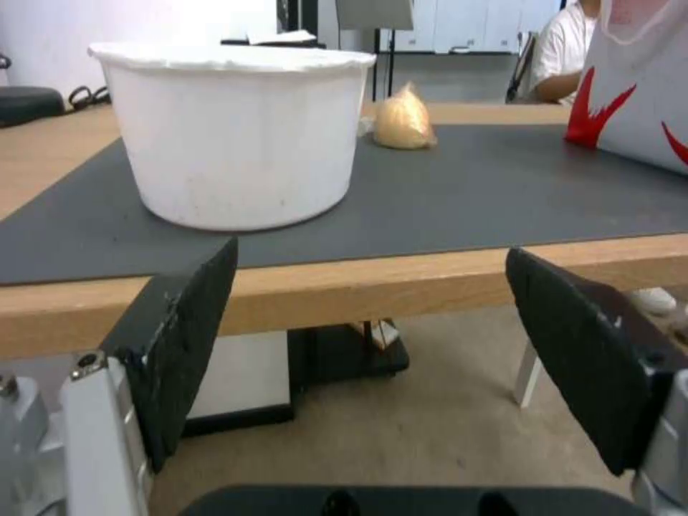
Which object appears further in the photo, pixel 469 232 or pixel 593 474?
pixel 593 474

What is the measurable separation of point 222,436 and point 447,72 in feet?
9.62

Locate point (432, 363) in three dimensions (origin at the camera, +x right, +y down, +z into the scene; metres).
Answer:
(0.342, 0.313, 1.363)

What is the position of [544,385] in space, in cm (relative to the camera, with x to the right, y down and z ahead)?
(74.7, 36.0, 129.3)

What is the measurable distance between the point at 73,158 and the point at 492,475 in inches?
45.13

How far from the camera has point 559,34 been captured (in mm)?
1947

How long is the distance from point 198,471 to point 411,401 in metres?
0.71

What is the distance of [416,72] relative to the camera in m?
3.05

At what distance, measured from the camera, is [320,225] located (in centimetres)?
29.8

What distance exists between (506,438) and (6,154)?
1.29m

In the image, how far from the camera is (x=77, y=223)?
28.3cm

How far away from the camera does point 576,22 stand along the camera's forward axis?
196.1 centimetres

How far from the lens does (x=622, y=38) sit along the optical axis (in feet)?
1.41

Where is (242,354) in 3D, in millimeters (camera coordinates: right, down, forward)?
(-310, 218, 1039)

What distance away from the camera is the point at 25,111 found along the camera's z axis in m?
0.54

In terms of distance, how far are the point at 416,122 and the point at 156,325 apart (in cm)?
42.8

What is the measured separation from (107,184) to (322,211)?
0.23 meters

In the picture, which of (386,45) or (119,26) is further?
(386,45)

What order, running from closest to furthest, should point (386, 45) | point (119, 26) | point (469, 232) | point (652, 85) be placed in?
point (469, 232) → point (652, 85) → point (119, 26) → point (386, 45)

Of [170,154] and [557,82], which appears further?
[557,82]

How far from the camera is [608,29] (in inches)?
17.38

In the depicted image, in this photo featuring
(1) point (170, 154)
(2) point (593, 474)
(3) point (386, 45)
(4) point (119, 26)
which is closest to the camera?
(1) point (170, 154)

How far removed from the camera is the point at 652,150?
1.438 feet
